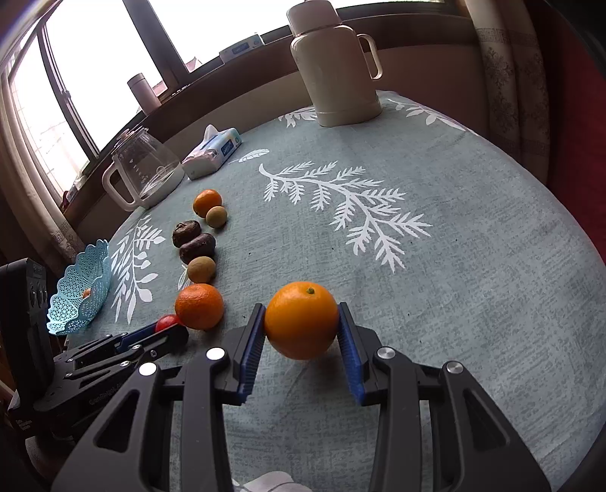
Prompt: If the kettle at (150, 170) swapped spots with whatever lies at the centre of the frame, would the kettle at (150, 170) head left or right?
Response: Right.

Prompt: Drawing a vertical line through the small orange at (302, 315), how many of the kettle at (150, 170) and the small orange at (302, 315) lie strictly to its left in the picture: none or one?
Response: One.

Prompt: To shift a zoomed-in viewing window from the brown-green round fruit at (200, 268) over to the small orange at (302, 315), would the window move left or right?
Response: Right.

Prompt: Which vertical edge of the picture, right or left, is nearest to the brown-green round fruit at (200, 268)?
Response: Left.

